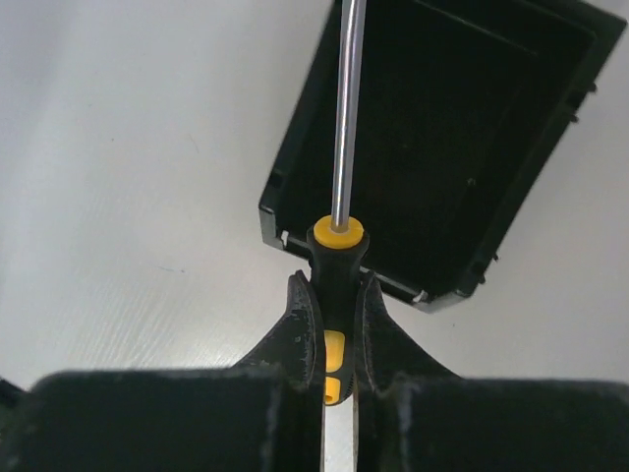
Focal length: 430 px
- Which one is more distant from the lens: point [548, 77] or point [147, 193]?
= point [147, 193]
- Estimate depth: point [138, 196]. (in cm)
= 32.4
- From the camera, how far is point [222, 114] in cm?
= 29.0
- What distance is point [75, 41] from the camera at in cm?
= 29.3
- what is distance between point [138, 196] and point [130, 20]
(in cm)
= 11.8
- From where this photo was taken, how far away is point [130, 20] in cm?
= 28.1
